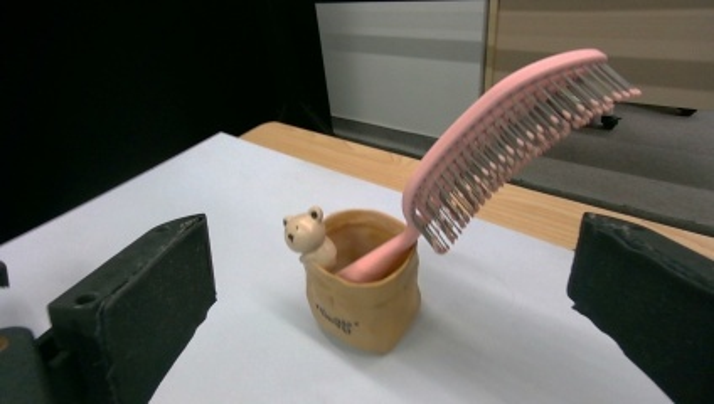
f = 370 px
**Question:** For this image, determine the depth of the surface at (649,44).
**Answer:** 103.3 cm.

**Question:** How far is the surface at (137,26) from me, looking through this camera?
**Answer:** 115.7 cm.

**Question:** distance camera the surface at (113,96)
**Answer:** 115.9 cm.

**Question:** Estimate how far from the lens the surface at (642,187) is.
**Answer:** 129.0 cm.

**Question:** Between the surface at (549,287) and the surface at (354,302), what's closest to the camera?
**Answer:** The surface at (354,302).

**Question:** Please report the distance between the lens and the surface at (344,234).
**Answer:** 28.0 cm.

